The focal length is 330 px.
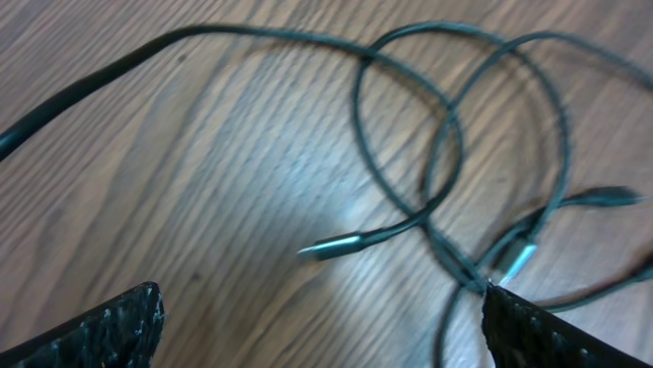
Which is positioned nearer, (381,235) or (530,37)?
(381,235)

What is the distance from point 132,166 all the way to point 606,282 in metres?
0.268

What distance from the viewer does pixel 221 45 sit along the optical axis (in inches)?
7.46

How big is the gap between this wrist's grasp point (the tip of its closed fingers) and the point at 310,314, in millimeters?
82

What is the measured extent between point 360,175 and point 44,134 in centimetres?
17.1

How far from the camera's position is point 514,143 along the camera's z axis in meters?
0.192

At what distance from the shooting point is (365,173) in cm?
18.4

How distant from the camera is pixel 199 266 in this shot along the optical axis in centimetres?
17.0

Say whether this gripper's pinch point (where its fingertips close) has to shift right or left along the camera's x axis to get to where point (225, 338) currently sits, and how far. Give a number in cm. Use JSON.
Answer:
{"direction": "left", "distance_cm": 5.0}

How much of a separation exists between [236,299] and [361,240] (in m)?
0.071

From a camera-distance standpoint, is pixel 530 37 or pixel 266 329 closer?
pixel 266 329

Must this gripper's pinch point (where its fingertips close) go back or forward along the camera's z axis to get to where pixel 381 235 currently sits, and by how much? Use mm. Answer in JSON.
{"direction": "forward", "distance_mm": 71}

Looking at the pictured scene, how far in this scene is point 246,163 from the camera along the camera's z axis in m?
0.180

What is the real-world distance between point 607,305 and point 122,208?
0.267m

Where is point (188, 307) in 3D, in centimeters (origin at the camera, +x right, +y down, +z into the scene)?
(-7.0, 6.2, 16.7)

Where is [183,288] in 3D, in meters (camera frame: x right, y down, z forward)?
(-0.073, 0.053, 0.168)

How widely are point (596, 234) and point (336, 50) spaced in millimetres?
183

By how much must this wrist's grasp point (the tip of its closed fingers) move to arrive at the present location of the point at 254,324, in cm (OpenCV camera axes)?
(-3.6, 3.7, 7.2)

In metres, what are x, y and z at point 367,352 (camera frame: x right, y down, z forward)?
(0.021, 0.086, 0.169)

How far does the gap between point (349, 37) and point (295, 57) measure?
3.5 centimetres

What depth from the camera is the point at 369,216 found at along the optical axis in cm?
18.0

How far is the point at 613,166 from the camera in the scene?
0.194 metres

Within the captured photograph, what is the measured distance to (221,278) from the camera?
17.0 centimetres

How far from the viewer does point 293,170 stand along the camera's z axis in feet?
0.594
